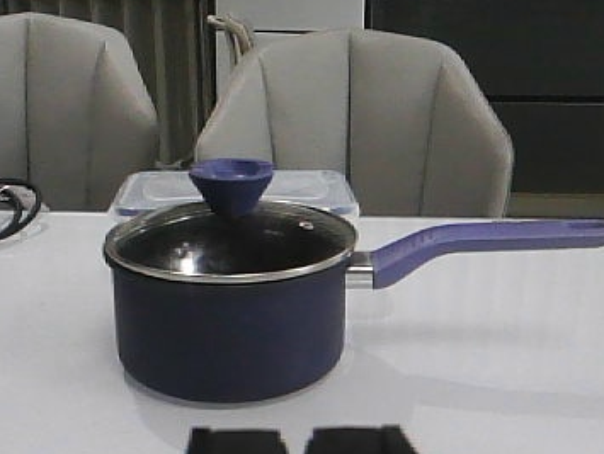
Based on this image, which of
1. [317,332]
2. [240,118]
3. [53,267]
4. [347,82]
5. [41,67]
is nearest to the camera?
[317,332]

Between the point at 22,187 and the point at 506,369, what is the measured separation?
23.13 inches

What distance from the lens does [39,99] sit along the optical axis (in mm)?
1607

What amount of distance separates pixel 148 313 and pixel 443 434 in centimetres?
19.6

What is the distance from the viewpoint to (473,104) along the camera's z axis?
1.342 metres

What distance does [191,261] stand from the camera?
55.9cm

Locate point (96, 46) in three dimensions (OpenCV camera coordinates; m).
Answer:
(-0.389, -0.339, 1.592)

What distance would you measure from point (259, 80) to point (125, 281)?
0.901 m

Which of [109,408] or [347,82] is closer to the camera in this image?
[109,408]

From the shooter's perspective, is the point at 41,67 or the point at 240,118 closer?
the point at 240,118

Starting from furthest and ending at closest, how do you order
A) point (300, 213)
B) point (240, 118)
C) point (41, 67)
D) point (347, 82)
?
1. point (41, 67)
2. point (347, 82)
3. point (240, 118)
4. point (300, 213)

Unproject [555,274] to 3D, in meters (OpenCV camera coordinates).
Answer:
(0.231, 0.044, 0.772)

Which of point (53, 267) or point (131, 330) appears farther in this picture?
point (53, 267)

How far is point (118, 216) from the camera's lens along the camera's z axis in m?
0.707

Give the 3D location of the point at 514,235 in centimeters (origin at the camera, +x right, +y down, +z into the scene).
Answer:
(14.2, 0.6, 56.6)

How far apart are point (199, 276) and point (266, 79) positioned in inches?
36.72

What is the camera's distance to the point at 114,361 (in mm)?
594

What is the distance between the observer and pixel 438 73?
139.2cm

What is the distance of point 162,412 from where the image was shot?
0.526m

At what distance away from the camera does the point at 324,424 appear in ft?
1.688

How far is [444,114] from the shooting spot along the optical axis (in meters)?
1.368

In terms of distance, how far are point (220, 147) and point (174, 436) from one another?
32.64 inches

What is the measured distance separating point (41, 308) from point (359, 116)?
84.4cm
